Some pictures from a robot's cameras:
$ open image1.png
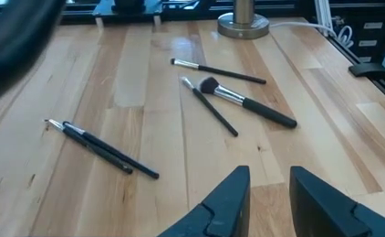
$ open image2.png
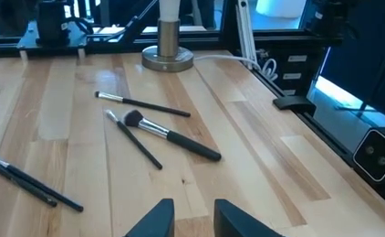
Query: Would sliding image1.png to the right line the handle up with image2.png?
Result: no
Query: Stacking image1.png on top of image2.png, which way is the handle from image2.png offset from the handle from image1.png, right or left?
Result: left
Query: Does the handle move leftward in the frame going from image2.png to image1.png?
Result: no
